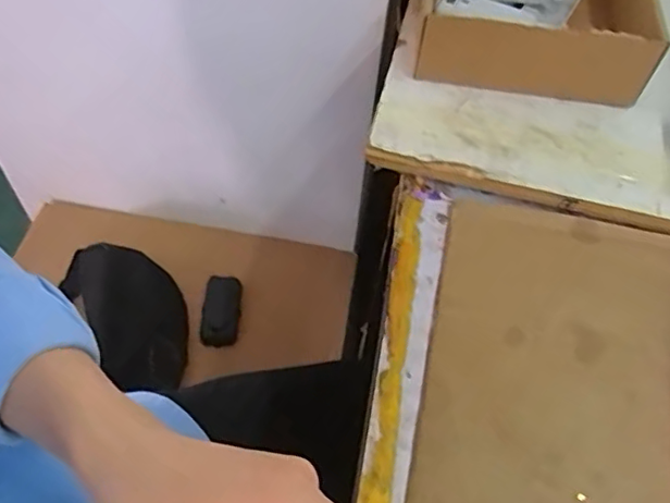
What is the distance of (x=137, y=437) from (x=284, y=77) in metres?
0.512

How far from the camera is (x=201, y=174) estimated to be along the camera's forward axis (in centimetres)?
86.5

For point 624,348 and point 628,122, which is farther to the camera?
point 628,122

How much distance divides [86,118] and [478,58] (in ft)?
1.688

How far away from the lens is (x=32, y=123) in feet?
2.783

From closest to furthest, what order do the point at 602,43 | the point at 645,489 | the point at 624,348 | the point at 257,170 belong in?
1. the point at 645,489
2. the point at 624,348
3. the point at 602,43
4. the point at 257,170

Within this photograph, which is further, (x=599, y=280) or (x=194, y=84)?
(x=194, y=84)

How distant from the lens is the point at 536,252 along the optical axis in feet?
1.667

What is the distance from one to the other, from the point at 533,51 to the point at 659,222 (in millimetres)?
181

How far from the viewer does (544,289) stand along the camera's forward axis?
484 mm

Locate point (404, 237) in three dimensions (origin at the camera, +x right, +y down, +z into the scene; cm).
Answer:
(5.6, -1.0, 51.5)

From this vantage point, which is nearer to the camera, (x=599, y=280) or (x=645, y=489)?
(x=645, y=489)

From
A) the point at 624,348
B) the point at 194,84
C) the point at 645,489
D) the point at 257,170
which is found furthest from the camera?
the point at 257,170

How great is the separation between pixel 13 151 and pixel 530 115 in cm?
72.0

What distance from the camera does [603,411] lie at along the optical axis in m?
0.424

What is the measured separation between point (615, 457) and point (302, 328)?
54.1 centimetres

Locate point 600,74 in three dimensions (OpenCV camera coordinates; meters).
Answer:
(0.229, -0.151, 0.551)

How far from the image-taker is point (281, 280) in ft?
3.055

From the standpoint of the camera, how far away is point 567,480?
1.292 feet

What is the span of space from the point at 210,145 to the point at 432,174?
37.2 cm

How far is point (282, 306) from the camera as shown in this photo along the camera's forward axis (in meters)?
0.911

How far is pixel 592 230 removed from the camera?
517mm

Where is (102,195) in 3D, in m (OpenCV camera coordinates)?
(-0.351, -0.082, 0.948)
